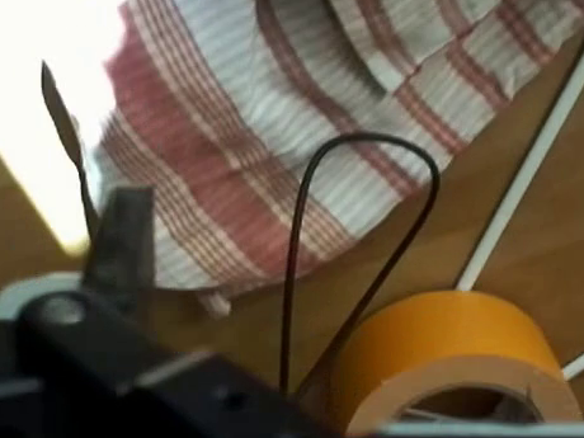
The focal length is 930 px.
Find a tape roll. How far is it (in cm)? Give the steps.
Position in the image: (452, 342)
Edge pixels: (331, 367), (553, 353)
Span in the image = √((553 − 331)² + (367 − 353)²) = 222 px
True span ≈ 10.8 cm
Distance from the camera = focal length × true span ÷ span in the image = 930 × 10.8 ÷ 222 = 45.2 cm
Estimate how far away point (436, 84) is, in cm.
40.1
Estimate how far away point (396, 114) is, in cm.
40.4
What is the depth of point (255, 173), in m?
0.408
